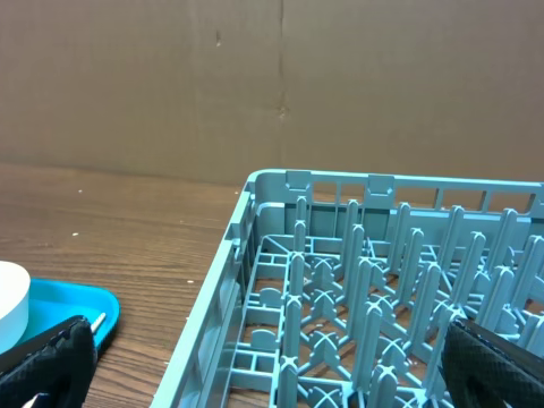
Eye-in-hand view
(1) Which has the larger distance to the camera, point (313, 68) or point (524, 188)?
Solution: Point (313, 68).
(2) Is point (504, 350) farther from the camera than point (455, 158)?
Solution: No.
(3) How far away does point (309, 188) sit from the point where this was shot? Say it as you would aloud.
Solution: Forty-three centimetres.
(4) What's the spatial distance between point (504, 350) and point (313, 68)? Say it as you would aloud.
Solution: Fifty-three centimetres.
